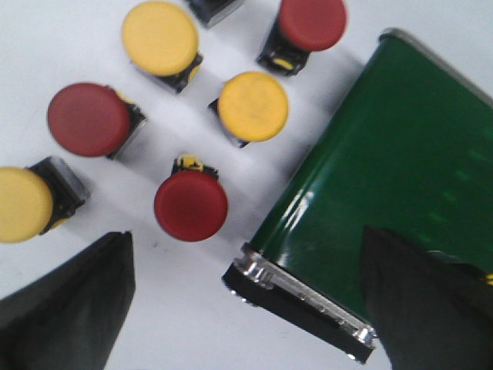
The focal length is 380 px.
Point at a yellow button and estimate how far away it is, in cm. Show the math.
Position in the image: (159, 36)
Edges: (122, 38), (198, 38)
Size in the image = 198 - 122 = 76 px
Actual size ≈ 3.7 cm
Depth = focal length * actual size / size in the image = 380 * 3.7 / 76 = 18.5 cm
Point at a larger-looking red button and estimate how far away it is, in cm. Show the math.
Position in the image: (312, 23)
Edges: (280, 25), (345, 25)
Size in the image = 345 - 280 = 65 px
Actual size ≈ 3.6 cm
Depth = focal length * actual size / size in the image = 380 * 3.6 / 65 = 21.0 cm
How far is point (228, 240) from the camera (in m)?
0.275
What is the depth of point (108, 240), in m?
0.101
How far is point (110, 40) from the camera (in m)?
0.257
